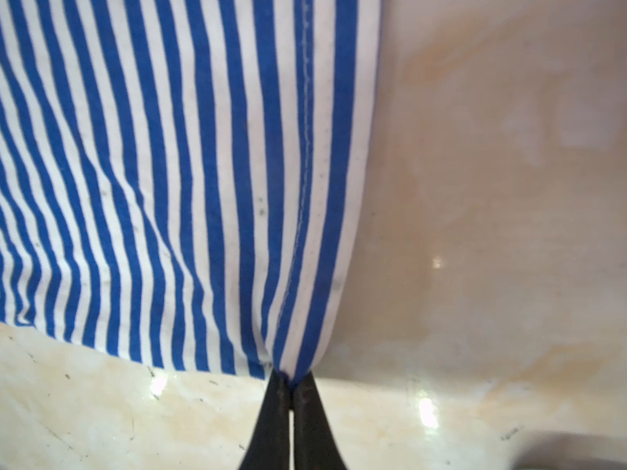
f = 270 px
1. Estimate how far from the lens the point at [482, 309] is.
84 millimetres
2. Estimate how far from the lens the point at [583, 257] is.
75 millimetres
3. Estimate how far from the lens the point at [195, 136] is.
75 millimetres
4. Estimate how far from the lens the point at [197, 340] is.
100 millimetres
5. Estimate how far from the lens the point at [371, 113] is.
68 millimetres
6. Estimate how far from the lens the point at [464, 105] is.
67 millimetres
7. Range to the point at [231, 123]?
73 millimetres
